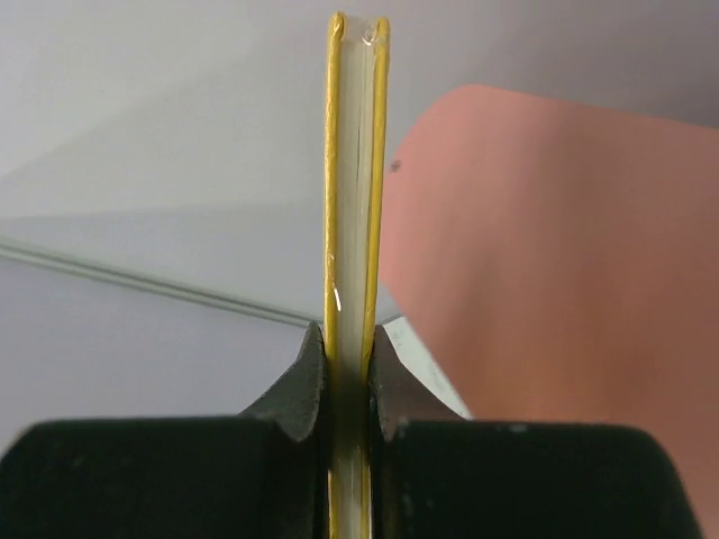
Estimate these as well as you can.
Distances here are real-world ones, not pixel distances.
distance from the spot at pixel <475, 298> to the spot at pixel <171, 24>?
Around 39.4 cm
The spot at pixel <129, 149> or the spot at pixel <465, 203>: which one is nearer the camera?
The spot at pixel <465, 203>
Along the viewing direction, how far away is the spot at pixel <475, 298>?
Around 28.7 cm
